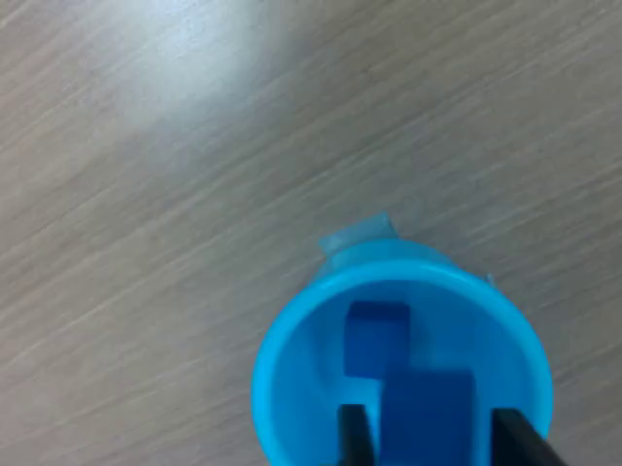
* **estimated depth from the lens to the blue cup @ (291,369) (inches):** 9.3
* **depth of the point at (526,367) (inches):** 7.7
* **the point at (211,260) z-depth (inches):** 10.7
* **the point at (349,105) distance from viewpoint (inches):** 9.9
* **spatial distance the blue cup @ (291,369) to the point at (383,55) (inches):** 5.3
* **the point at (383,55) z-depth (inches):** 9.7
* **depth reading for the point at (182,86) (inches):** 10.1
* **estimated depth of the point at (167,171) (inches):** 10.4
